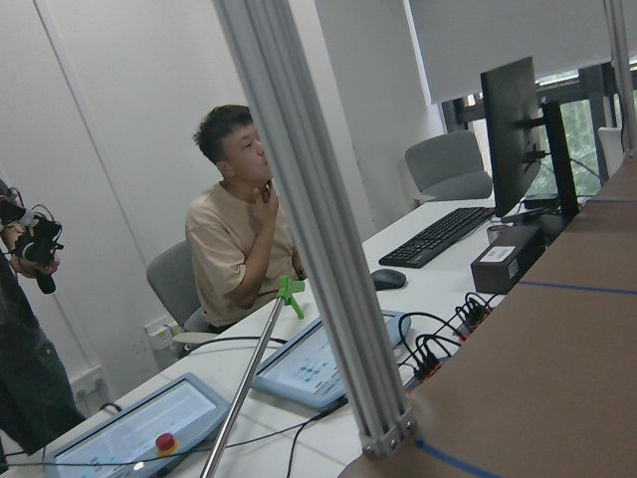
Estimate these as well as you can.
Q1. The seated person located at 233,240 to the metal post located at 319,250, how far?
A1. 1.043 meters

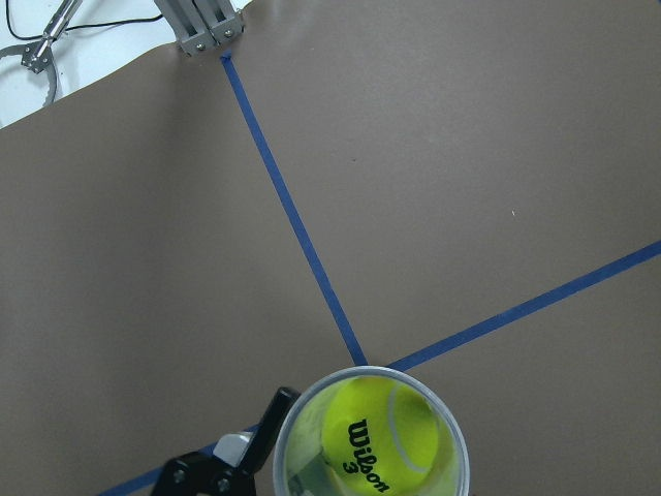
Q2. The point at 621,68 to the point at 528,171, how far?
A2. 0.129 meters

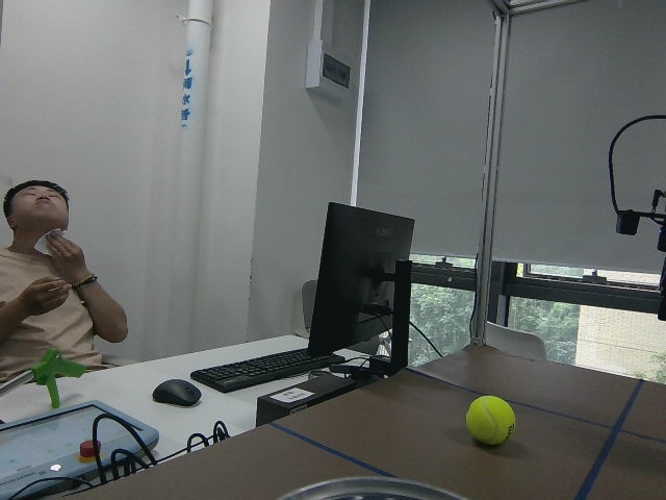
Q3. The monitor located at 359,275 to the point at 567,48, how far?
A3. 1.985 meters

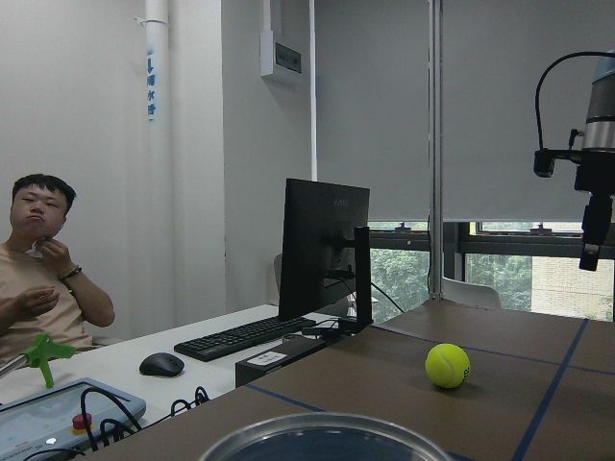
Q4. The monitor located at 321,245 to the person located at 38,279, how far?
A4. 0.911 meters

